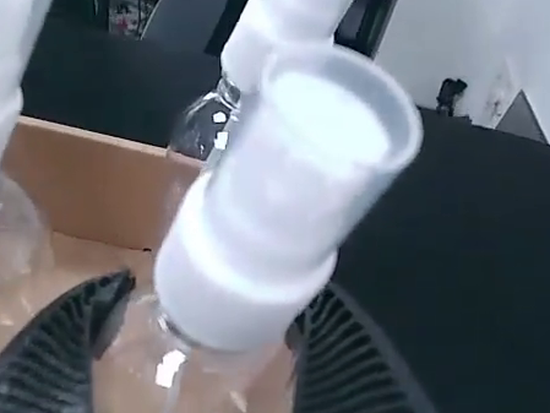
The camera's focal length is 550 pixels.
how far away is pixel 508,21 from the camera in this shot
Measure in feet. Reply in plain English.
The estimated depth of pixel 508,21 from the camera is 5.2ft.
Measure pixel 395,6 to pixel 475,12, straight line. Measure in feet. Reply in plain English.
The direct distance between pixel 395,6 and pixel 475,12 works out to 0.8ft.
What's the depth to pixel 440,300? Measure in feet. Reply in plain English.
The image puts pixel 440,300 at a depth of 0.8ft.
I want to know how far pixel 534,82 is from the camera. Measure in feet. Reply in plain English.
In camera coordinates, pixel 534,82 has a depth of 4.3ft.
Of the two, pixel 152,164 and pixel 175,90, which one is farther back? Reply in plain English.
Out of pixel 152,164 and pixel 175,90, the one further from the camera is pixel 175,90.
Please tell me the depth of pixel 475,12 as seen from the camera. Measure in feet. Reply in plain English.
Measured from the camera, pixel 475,12 is 5.5ft away.
please estimate depth for pixel 395,6
Measure in feet. Reply in plain English.
By my estimate, pixel 395,6 is 5.8ft from the camera.
